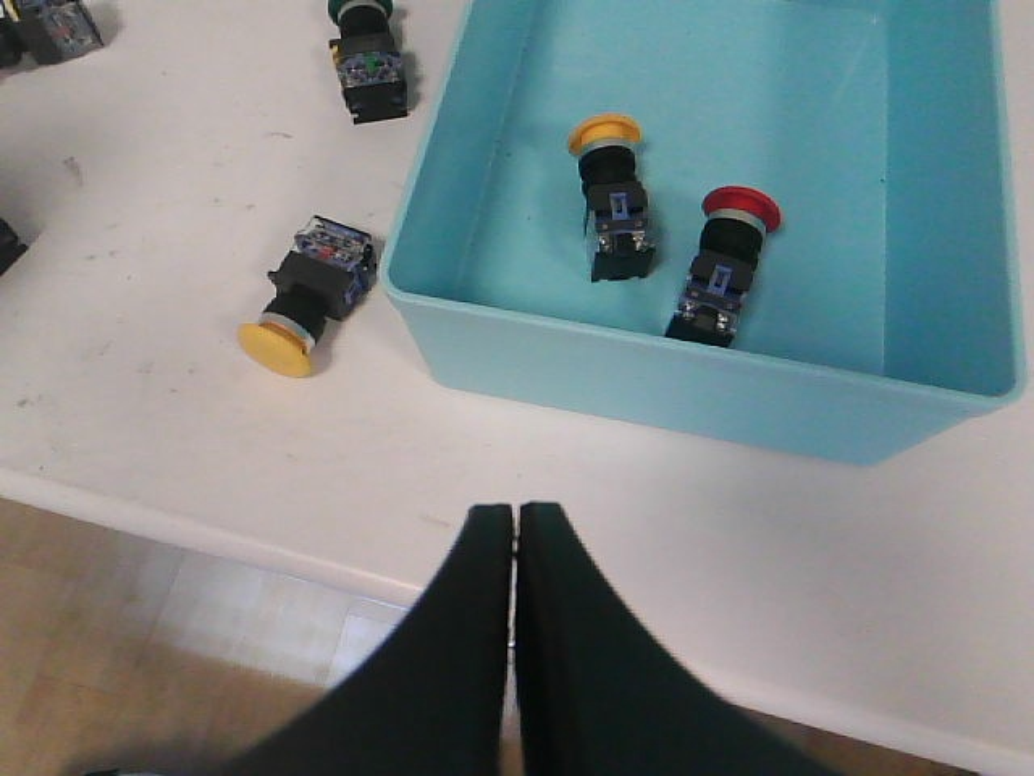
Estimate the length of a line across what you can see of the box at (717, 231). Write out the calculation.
Real span ≈ 23.7 cm
Edges: (395, 231), (1010, 231)
Apparent span = 1010 − 395 = 615 px
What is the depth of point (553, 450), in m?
0.380
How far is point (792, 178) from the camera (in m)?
0.442
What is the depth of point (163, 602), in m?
1.068
